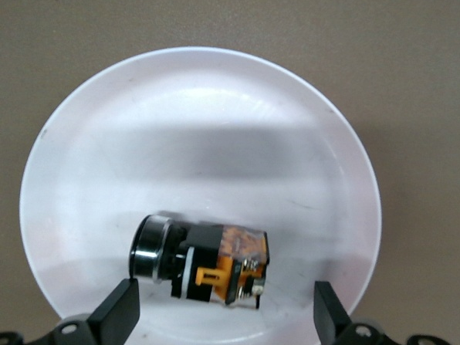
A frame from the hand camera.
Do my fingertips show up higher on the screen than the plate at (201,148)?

No

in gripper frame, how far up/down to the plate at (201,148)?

Up: 7.6 cm

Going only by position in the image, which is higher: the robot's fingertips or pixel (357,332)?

The robot's fingertips

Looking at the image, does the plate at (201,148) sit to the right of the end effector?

No

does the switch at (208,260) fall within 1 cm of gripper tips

No

